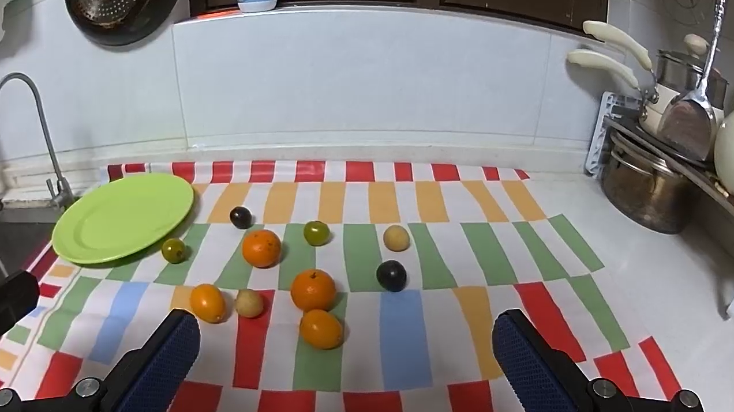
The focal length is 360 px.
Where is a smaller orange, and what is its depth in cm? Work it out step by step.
Pixel: (313, 288)
Edge pixels: (290, 291), (336, 289)
Apparent span = √((336 - 290)² + (291 - 289)²) = 46 px
Actual span ≈ 4.0 cm
Depth = focal length · actual span / apparent span = 360 · 4.0 / 46 = 31.3 cm
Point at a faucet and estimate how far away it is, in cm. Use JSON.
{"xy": [60, 195], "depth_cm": 45.0}
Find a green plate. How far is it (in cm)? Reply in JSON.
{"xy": [127, 213], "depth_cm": 44.1}
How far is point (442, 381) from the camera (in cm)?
24.7
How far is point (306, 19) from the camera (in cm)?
44.9
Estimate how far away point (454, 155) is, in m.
0.551
